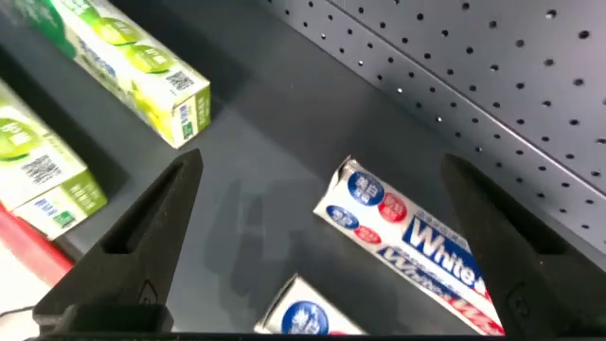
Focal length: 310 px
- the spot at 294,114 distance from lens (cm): 29.0
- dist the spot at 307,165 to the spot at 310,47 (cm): 14.3
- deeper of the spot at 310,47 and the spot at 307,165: spot at 310,47
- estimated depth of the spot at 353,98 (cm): 31.6
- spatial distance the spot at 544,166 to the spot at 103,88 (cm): 39.1
